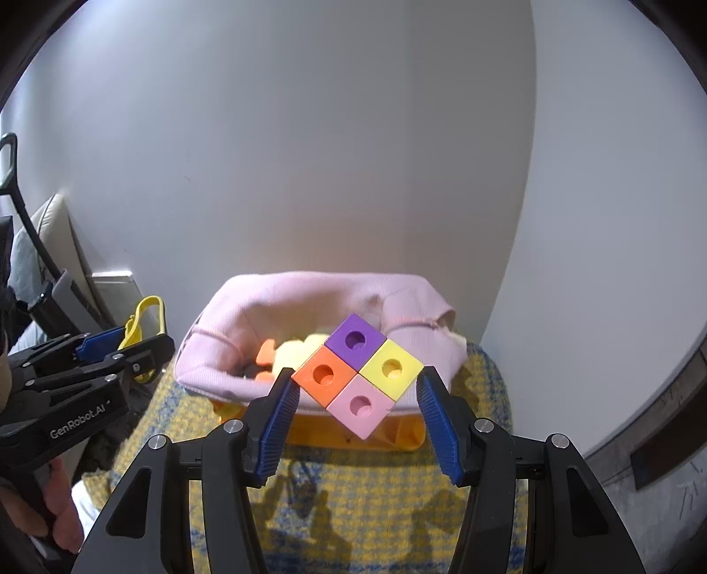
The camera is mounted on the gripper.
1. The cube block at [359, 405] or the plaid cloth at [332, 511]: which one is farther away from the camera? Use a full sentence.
For the cube block at [359, 405] versus the plaid cloth at [332, 511], the deeper object is the plaid cloth.
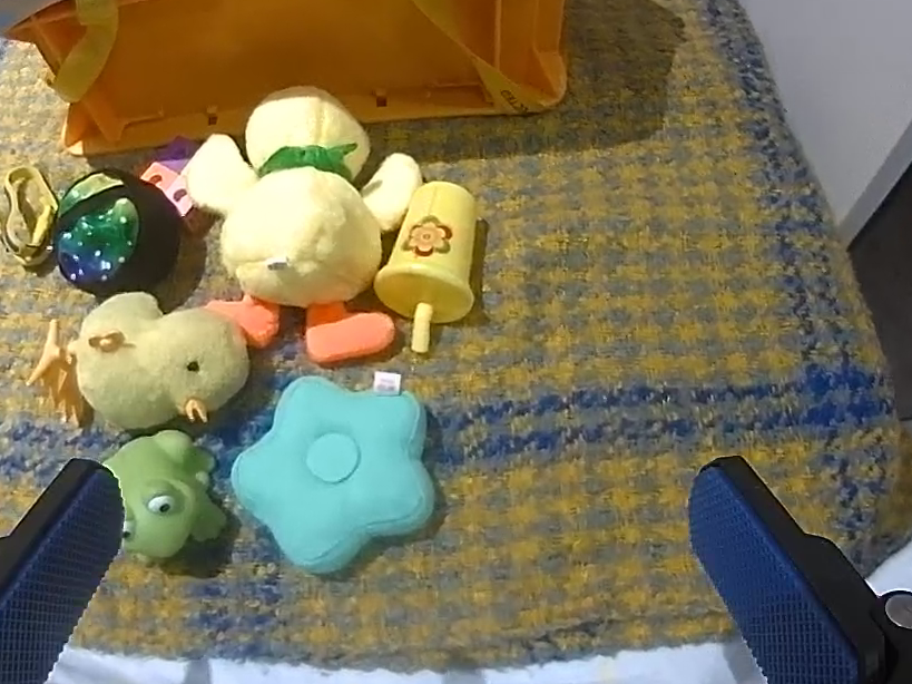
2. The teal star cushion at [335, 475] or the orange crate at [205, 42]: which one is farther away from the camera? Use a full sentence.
For the teal star cushion at [335, 475] versus the orange crate at [205, 42], the deeper object is the orange crate.
